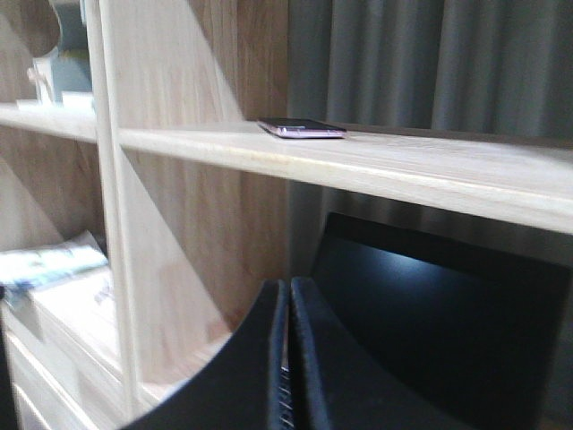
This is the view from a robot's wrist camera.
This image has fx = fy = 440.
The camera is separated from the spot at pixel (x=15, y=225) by 101.2 cm.
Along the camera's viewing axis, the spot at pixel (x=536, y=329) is 46.9 cm out.
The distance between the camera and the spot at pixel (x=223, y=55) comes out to 60.2 cm.
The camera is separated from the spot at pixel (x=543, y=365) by 45.8 cm.
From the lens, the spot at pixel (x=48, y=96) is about 85.9 cm away.
